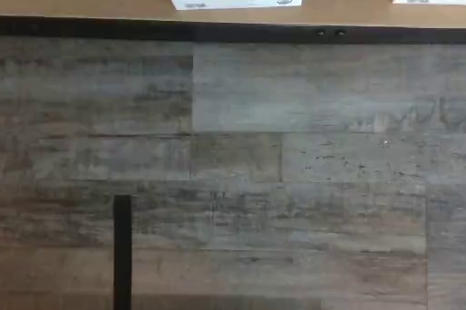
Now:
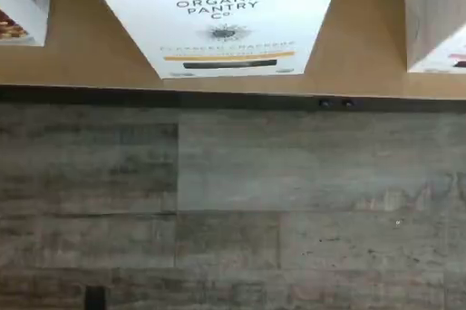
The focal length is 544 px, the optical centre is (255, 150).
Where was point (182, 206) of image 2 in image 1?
[197, 128]
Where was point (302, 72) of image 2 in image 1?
[299, 3]
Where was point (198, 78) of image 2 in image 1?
[209, 9]
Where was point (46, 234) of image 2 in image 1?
[80, 151]
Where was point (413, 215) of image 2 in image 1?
[400, 135]
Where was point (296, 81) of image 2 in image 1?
[295, 12]
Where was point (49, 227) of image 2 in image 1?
[82, 145]
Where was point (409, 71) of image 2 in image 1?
[394, 2]
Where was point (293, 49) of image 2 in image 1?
out of view
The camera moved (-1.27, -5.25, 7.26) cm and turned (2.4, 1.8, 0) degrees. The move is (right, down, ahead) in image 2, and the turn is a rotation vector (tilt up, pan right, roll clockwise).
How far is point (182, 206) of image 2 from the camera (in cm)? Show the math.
Match in image 1: (197, 128)
Lens distortion: small
Without the rotation = (197, 128) rotated by (-2.4, -1.8, 0) degrees = (180, 151)
Parallax in y = 151 − 206 = -55 px
Pixels from centre = 151 − 150 = 1 px
Depth = (focal length × move down − pixels from centre × move ahead) / parallax = (544 × (-5.25) − 1 × 7.26) / (-55) = (-2856 − 7.26) / (-55) = -2863.26 / (-55) = 52.1 cm
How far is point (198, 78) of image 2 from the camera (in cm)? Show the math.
Match in image 1: (209, 9)
Lens distortion: small
Without the rotation = (209, 9) rotated by (-2.4, -1.8, 0) degrees = (192, 33)
Parallax in y = 33 − 78 = -45 px
Pixels from centre = 33 − 150 = -117 px
Depth = (focal length × move down − pixels from centre × move ahead) / parallax = (544 × (-5.25) − (-117) × 7.26) / (-45) = (-2856 − (-849.42)) / (-45) = -2006.58 / (-45) = 44.6 cm
